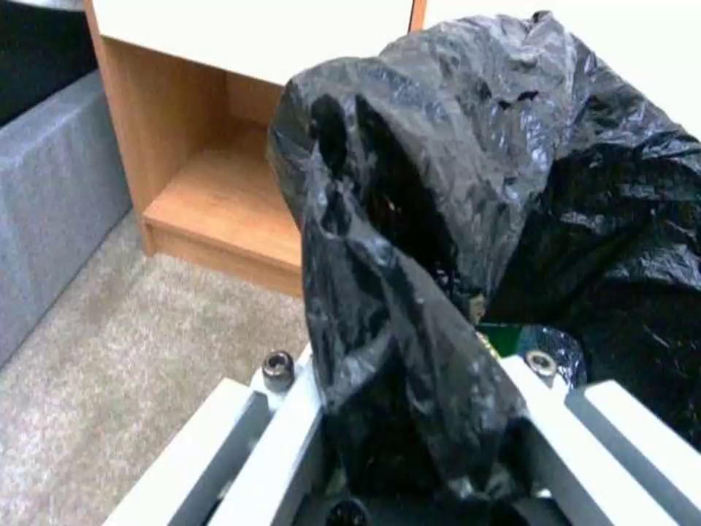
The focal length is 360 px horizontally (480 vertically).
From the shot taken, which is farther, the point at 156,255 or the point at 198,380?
the point at 156,255

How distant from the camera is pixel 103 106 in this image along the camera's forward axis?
55.6cm

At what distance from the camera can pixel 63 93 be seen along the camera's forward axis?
518 millimetres

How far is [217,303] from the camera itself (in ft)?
1.883

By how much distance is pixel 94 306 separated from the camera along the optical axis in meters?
0.535

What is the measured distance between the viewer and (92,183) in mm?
558

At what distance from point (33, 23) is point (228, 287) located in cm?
36.1

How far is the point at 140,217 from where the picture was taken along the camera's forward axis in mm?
574

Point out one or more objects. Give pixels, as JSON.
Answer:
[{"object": "crinkly black bag", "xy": [468, 219]}]

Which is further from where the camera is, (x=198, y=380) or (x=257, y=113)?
(x=257, y=113)

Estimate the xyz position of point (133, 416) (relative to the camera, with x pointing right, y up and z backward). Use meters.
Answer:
(-0.275, -0.148, -0.452)

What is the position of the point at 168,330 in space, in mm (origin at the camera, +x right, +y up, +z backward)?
(-271, -77, -533)

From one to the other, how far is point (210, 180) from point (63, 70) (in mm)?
229

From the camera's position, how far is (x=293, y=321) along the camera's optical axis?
0.572 m

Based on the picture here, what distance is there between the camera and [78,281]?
55.5 cm

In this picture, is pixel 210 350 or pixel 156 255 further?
pixel 156 255

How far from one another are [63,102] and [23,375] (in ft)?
0.945

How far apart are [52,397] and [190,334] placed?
0.170m
